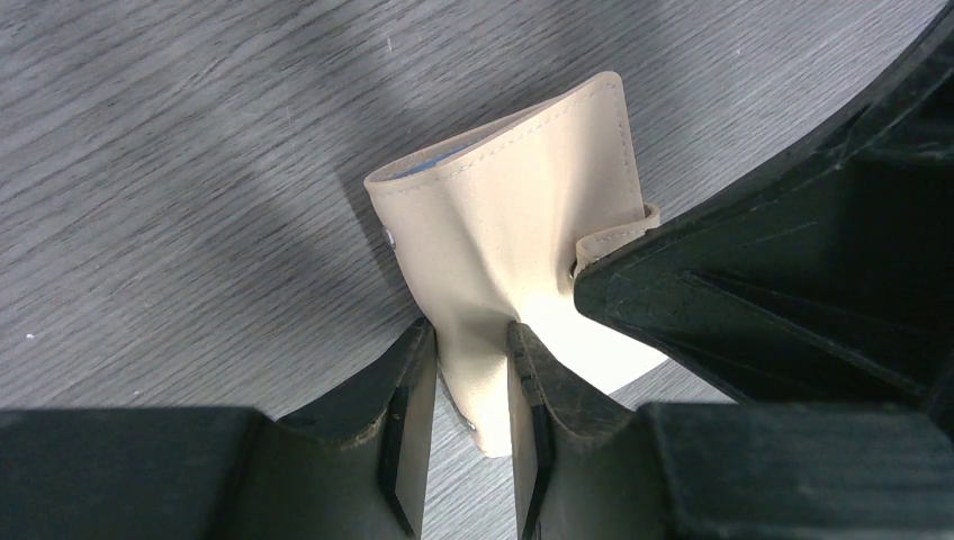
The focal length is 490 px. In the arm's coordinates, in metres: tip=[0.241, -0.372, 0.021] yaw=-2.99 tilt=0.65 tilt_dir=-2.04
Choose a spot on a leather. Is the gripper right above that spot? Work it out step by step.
Leather: pixel (511, 201)
Going straight down, the gripper lands at: (466, 331)
Gap right in the image ~ 0.006 m
Gap up in the image ~ 0.042 m
Image right, in the arm's axes = (cos(yaw), sin(yaw)) = (cos(-2.99), sin(-2.99)) = (-0.989, -0.151)
Image up, in the arm's axes = (-sin(yaw), cos(yaw)) = (0.151, -0.989)
Move = gap right * image right + gap up * image up = 0.006 * (-0.989, -0.151) + 0.042 * (0.151, -0.989) = (0.000, -0.042) m
New position = tip + move = (0.241, -0.372) + (0.000, -0.042) = (0.241, -0.414) m
Length of the move = sqrt(0.000**2 + (-0.042)**2) = 0.042 m
Lined up (within 0.02 m)? 0.042 >= 0.02, so no
